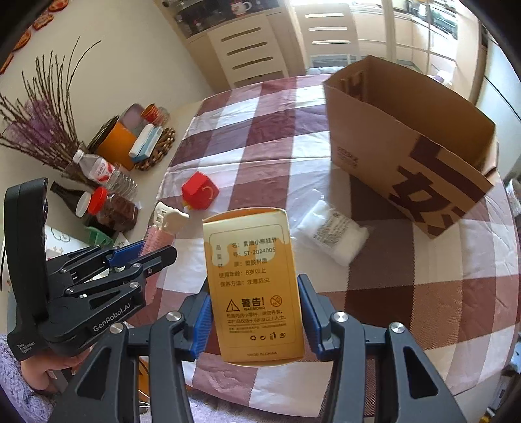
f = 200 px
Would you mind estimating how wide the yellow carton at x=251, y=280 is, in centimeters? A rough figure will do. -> Around 4 cm across.
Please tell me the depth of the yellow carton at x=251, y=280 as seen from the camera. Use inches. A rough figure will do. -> Somewhere near 4 in.
